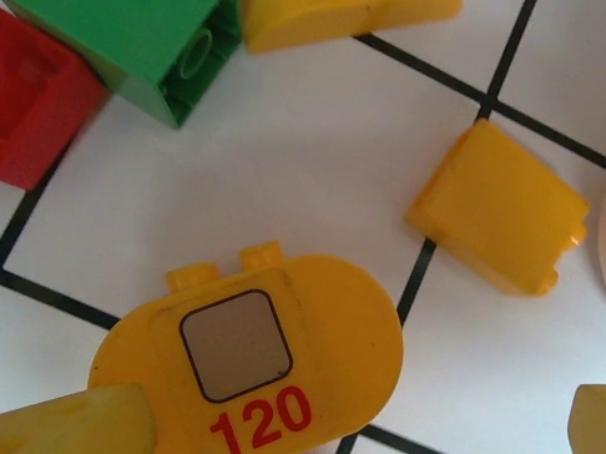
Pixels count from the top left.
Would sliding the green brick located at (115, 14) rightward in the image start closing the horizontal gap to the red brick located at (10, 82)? no
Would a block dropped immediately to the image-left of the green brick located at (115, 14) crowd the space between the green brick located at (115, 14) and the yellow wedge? no
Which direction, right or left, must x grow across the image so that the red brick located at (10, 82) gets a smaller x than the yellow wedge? right
